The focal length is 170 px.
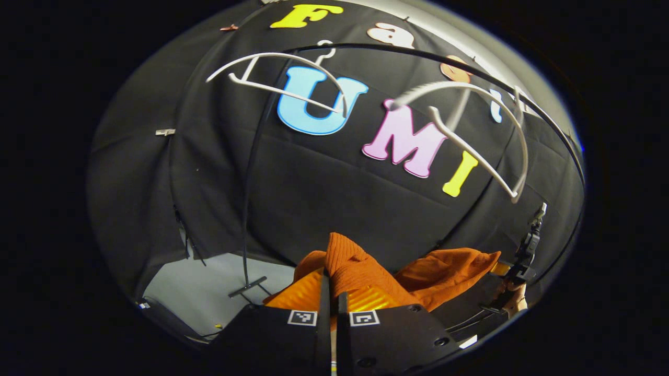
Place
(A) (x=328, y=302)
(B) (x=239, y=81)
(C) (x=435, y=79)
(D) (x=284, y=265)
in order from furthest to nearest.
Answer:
(D) (x=284, y=265)
(C) (x=435, y=79)
(B) (x=239, y=81)
(A) (x=328, y=302)

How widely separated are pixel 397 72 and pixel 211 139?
0.895m

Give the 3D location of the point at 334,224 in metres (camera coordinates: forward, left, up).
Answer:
(0.797, 0.000, -0.188)

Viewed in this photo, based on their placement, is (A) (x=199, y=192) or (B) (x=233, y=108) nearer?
(B) (x=233, y=108)

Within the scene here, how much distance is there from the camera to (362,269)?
0.369 ft

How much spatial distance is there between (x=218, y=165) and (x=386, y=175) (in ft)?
2.599

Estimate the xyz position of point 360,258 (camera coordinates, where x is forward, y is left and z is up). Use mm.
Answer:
(124, -21, -62)

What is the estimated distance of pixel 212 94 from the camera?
49.2 cm

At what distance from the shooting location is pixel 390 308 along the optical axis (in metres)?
0.063

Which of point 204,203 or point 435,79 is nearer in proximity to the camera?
point 435,79

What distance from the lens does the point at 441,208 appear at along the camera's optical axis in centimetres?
78.3

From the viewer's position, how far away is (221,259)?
2.789ft

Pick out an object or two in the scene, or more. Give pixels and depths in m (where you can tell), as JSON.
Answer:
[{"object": "black rail", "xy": [418, 53]}, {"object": "bare white hanger", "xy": [470, 130]}, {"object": "orange knit sweater", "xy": [366, 268], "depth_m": 0.114}, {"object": "pale floor", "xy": [208, 282], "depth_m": 0.647}]

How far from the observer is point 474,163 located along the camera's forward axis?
66.7 centimetres

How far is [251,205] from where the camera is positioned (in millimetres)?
749

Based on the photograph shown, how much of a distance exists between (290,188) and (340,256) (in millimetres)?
626

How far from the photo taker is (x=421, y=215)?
795 mm

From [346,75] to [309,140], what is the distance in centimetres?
33.9
